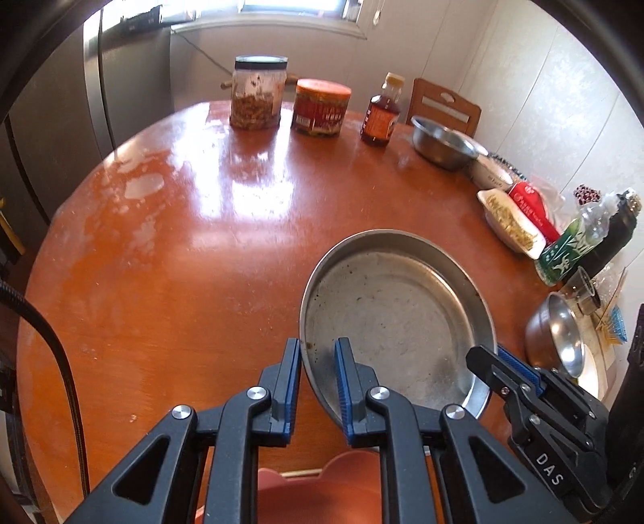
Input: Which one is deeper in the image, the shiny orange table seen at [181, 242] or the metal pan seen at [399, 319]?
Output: the shiny orange table
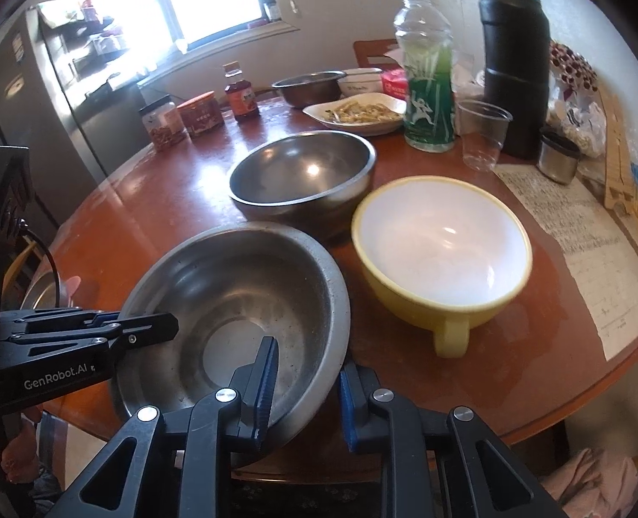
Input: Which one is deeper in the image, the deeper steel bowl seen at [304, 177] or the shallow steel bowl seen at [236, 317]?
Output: the deeper steel bowl
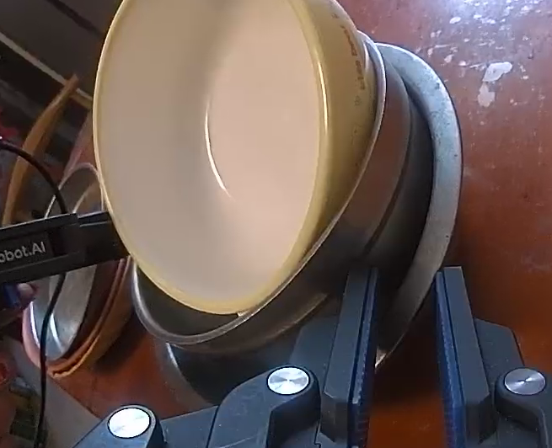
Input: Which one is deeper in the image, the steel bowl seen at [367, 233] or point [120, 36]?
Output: point [120, 36]
